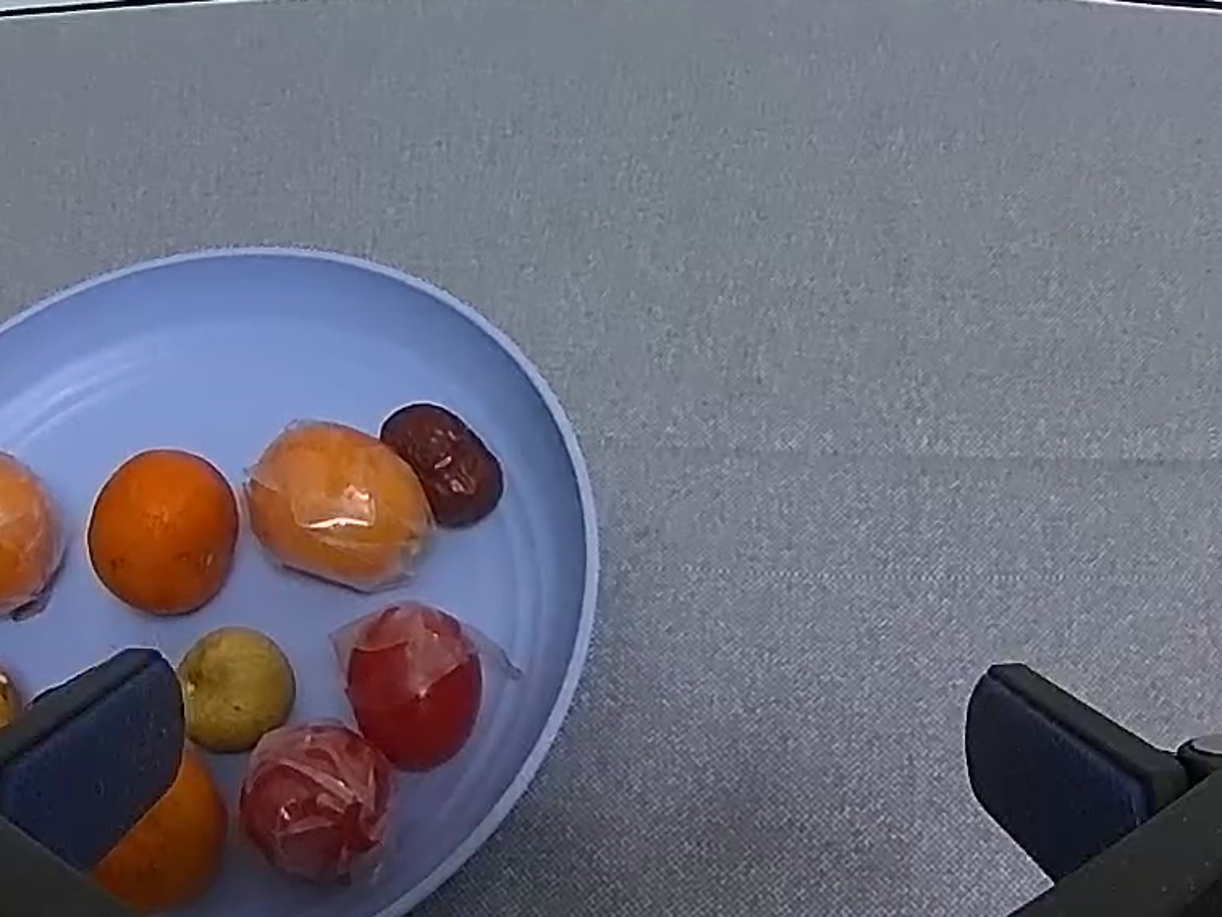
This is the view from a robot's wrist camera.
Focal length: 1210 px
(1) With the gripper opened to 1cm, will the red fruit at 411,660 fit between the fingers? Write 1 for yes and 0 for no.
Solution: 0
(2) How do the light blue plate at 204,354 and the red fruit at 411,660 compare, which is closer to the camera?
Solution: The closer one is the red fruit.
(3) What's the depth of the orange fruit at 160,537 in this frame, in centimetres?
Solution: That's 25.0cm.
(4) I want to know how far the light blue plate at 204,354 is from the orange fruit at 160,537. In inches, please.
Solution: The distance is about 2.9in.
